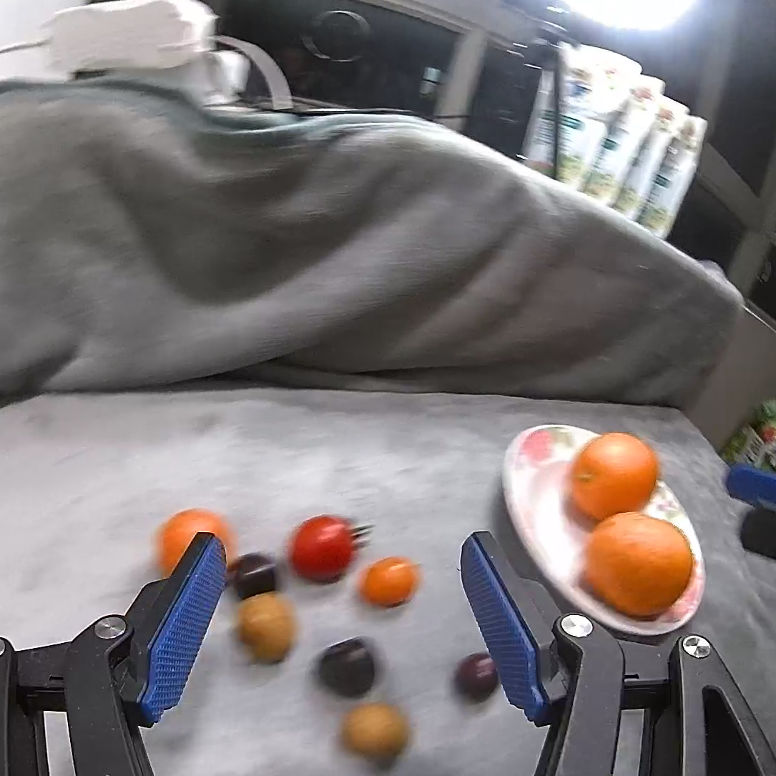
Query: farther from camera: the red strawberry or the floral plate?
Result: the floral plate
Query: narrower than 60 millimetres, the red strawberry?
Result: yes
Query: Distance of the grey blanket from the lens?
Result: 264 millimetres
